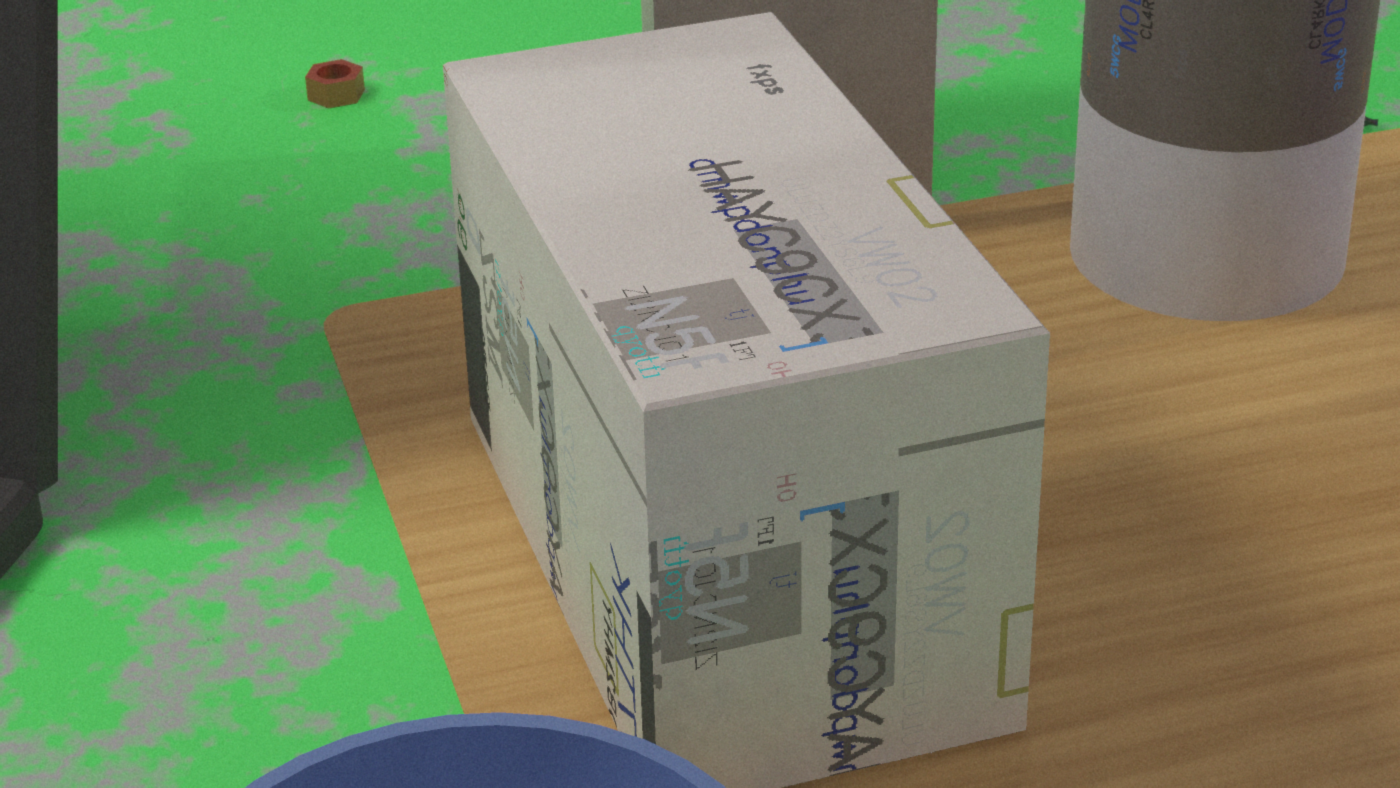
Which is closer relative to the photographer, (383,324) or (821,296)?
(821,296)

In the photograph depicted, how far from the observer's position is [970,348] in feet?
1.29

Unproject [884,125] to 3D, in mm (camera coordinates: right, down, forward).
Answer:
(40, -59, 571)

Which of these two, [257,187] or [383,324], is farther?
[257,187]

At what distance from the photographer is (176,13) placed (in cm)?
69.9

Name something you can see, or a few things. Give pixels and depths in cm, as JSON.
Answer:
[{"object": "box", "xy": [748, 401], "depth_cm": 38.6}]

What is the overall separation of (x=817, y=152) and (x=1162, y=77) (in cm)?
11.1

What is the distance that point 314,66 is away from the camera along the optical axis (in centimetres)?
65.3

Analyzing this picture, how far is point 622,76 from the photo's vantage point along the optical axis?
0.47 m

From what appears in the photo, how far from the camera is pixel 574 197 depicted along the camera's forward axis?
436 mm

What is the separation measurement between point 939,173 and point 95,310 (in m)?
0.20

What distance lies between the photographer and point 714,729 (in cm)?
41.7

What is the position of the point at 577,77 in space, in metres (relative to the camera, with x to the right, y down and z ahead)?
(-0.022, -0.058, 0.475)

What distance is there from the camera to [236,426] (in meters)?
0.53

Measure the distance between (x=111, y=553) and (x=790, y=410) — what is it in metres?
0.16

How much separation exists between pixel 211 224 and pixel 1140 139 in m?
0.21

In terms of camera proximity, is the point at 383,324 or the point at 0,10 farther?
the point at 383,324

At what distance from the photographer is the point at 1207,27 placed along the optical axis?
518mm
